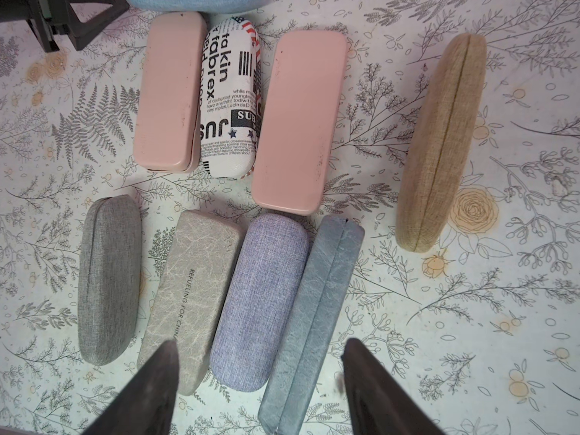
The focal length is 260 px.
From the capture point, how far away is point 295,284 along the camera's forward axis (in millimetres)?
229

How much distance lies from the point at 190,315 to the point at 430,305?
0.217 m

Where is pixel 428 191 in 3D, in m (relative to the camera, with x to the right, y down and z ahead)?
(0.098, -0.018, 0.199)

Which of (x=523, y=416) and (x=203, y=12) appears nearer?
(x=523, y=416)

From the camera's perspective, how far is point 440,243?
0.807 ft

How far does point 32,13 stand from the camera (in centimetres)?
21.2

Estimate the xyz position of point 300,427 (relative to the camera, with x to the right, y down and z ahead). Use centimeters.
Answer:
(0.6, 14.6, 19.8)

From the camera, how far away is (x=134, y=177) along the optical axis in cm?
28.2

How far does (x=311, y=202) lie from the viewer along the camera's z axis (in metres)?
0.236

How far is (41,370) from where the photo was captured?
0.269 meters

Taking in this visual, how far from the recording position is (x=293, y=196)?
238mm

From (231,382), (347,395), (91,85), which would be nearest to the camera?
(347,395)

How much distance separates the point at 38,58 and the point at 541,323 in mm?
605

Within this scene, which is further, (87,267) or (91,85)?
(91,85)

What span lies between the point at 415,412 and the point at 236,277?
0.597ft

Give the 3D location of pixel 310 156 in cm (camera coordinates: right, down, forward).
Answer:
(1.7, -5.3, 23.9)

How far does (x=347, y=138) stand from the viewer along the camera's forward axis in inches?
10.62

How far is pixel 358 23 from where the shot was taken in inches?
11.05

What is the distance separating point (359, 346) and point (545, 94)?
0.284 m

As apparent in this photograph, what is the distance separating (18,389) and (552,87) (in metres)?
0.617

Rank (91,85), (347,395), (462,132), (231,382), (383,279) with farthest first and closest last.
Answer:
(91,85), (383,279), (231,382), (462,132), (347,395)

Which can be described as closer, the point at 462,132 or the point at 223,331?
the point at 462,132

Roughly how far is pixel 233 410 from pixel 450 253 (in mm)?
249
